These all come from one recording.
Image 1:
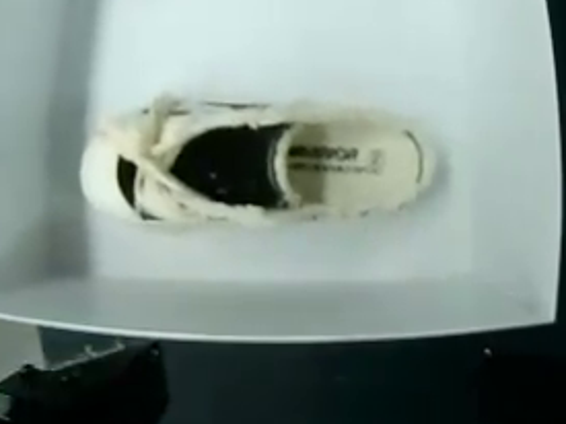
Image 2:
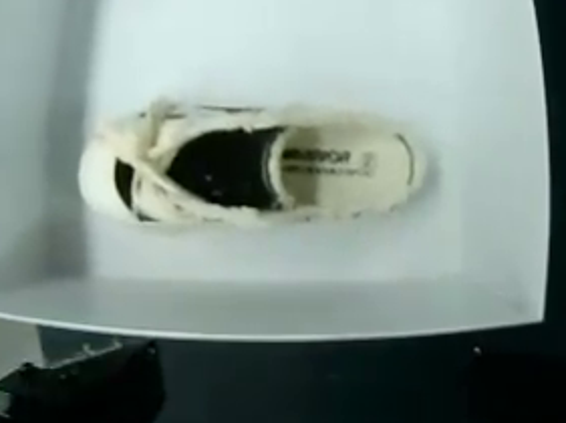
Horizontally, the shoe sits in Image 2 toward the left.
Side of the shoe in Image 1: left.
